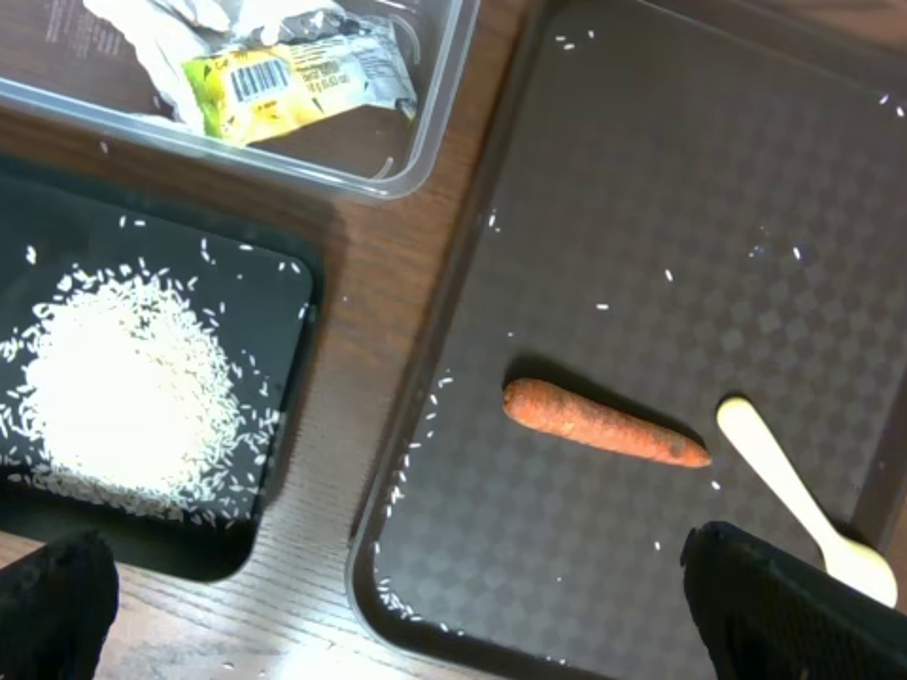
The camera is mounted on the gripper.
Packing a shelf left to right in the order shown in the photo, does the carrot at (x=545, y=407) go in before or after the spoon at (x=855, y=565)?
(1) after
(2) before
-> (2) before
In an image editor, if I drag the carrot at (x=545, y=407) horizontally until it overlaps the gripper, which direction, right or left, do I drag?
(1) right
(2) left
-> (2) left
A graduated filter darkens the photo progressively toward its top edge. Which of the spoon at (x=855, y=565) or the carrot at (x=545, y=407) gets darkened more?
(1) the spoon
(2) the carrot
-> (2) the carrot
